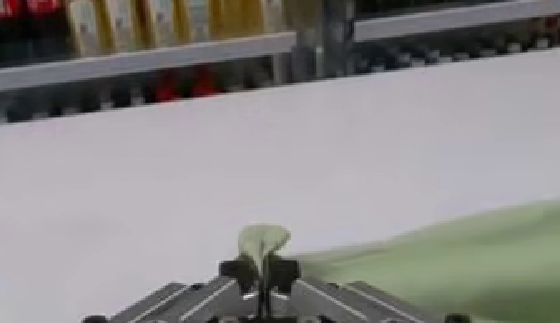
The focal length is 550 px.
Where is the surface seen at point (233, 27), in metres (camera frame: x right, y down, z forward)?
(-0.094, -0.265, 1.075)

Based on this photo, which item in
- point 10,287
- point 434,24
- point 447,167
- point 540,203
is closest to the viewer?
point 10,287

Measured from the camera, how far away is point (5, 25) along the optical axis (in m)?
0.960

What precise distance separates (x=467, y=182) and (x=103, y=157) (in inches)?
10.92

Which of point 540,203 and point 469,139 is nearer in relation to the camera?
point 540,203

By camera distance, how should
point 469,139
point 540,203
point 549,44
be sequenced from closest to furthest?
point 540,203 → point 469,139 → point 549,44

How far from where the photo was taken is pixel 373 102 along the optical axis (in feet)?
1.719

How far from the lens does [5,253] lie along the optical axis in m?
0.326

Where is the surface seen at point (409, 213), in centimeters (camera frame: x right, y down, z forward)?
(7.9, 3.2, 35.3)

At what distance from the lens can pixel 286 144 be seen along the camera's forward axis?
45.0 centimetres

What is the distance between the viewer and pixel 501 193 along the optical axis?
1.217 feet

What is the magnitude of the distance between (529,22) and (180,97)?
3.046 ft

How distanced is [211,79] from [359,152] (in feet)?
2.789

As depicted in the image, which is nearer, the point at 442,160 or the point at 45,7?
the point at 442,160

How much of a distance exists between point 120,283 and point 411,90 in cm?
35.5

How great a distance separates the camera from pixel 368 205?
0.363 metres

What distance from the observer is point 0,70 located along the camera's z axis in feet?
3.183

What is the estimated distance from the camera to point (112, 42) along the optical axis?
1.026m

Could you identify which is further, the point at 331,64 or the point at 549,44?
the point at 549,44

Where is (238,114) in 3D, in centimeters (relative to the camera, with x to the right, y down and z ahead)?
(-4.0, -4.5, 51.3)

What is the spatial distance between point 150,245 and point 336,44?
73.8cm

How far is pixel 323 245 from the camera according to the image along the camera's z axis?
326 mm

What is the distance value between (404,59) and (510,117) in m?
0.839
